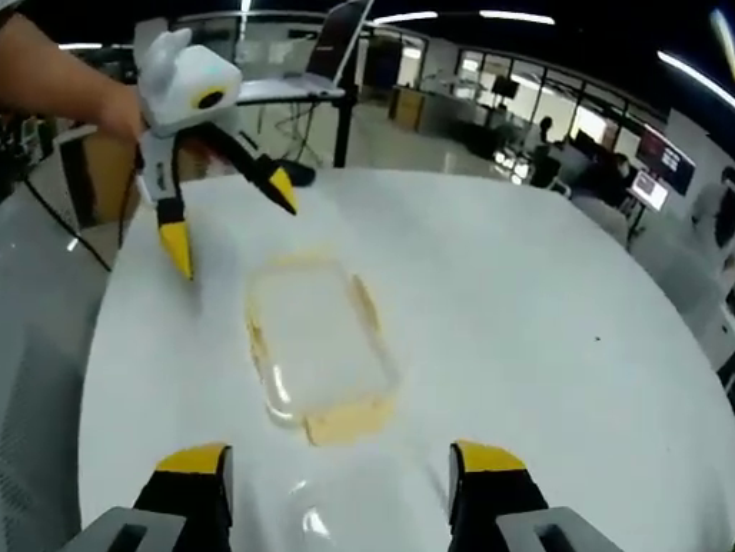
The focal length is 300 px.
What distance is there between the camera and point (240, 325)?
252 millimetres

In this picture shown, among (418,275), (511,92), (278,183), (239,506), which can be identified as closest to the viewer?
(239,506)

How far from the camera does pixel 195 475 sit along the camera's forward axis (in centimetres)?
6.8

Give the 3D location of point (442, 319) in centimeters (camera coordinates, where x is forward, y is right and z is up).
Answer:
(30.6, 7.8, -4.4)

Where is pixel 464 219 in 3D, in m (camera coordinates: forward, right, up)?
(0.513, 0.172, 0.102)

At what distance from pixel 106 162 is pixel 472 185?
1877 mm

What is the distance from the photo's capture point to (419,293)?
0.33 metres

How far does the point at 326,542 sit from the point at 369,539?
0.03 m

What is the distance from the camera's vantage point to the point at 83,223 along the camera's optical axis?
4.304ft

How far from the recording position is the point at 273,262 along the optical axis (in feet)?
1.07

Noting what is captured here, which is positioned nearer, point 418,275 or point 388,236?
point 418,275

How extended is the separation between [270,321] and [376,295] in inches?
4.43

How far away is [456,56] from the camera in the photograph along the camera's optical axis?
403.0cm

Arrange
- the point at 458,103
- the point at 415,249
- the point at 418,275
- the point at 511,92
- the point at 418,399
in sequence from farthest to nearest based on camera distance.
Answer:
1. the point at 458,103
2. the point at 511,92
3. the point at 415,249
4. the point at 418,275
5. the point at 418,399

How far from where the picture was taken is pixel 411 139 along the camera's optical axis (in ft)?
12.94

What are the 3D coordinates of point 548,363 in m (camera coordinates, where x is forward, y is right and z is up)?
(0.285, 0.205, -0.092)

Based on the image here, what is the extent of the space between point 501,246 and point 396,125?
4607 millimetres

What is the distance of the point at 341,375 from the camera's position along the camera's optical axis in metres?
0.23

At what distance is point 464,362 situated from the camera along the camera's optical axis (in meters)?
0.27

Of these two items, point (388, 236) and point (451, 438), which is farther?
point (388, 236)

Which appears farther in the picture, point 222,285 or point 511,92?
point 511,92

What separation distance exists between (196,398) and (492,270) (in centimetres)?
38.4

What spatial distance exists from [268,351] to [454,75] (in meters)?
5.56
